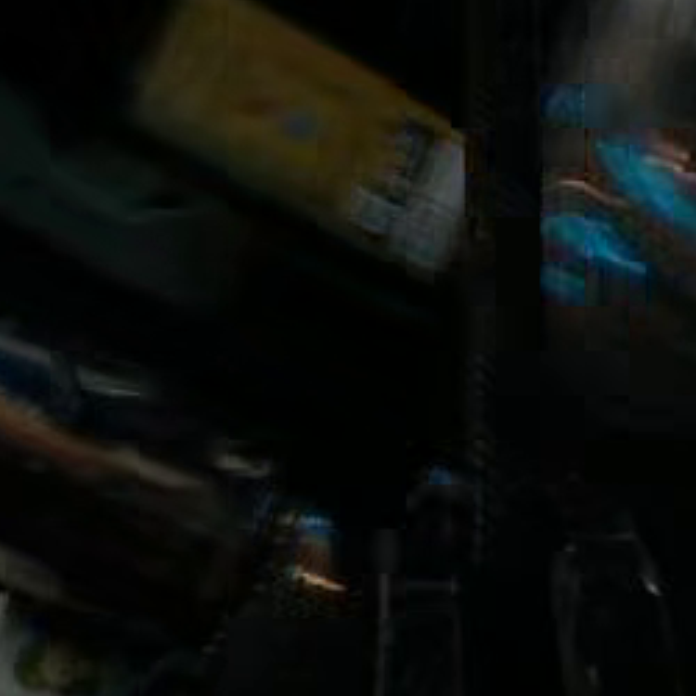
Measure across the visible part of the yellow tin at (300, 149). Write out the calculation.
Actual size ~ 6.6 cm
Edge pixels: (271, 200), (352, 60)
Apparent size = sqrt((352 - 271)**2 + (200 - 60)**2) = 162 px
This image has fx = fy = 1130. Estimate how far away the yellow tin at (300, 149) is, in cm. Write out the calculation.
Distance = focal length * actual size / apparent size = 1130 * 6.6 / 162 = 46.0 cm
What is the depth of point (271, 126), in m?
0.455
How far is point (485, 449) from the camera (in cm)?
9.7
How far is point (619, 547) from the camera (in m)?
0.088
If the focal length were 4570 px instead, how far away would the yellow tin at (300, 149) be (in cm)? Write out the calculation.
Distance = focal length * actual size / apparent size = 4570 * 6.6 / 162 = 186.2 cm
